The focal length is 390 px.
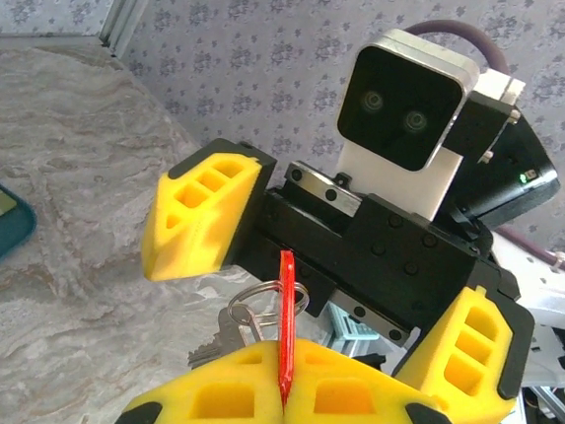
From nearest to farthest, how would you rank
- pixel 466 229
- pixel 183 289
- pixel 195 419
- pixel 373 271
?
pixel 195 419 → pixel 373 271 → pixel 466 229 → pixel 183 289

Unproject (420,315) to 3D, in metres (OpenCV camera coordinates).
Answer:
(0.061, 0.046, 0.170)

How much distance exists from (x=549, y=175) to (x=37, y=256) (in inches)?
19.65

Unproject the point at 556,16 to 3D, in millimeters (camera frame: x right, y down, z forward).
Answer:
(384, -274, 546)

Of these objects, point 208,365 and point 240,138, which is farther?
point 240,138

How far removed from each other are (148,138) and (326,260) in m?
0.589

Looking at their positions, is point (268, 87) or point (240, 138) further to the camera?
point (240, 138)

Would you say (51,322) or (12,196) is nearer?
(51,322)

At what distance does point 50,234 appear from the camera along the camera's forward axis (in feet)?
1.552

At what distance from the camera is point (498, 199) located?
217 mm

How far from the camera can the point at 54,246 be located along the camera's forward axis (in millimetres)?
468

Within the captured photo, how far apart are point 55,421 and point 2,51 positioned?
550 mm

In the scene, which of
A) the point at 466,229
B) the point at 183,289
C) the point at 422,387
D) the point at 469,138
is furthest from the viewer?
the point at 183,289

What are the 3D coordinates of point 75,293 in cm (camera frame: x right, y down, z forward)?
(-24.6, 9.7, 45.1)

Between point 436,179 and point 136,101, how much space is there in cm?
69.1

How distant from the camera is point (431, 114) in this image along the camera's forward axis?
0.476ft

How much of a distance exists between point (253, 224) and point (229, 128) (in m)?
0.654

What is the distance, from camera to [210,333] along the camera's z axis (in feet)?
1.764

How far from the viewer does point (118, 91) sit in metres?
0.713

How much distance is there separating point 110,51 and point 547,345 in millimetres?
904

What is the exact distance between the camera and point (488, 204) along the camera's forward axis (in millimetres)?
219

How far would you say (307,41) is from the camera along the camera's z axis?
68.5 centimetres

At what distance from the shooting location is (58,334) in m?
0.414
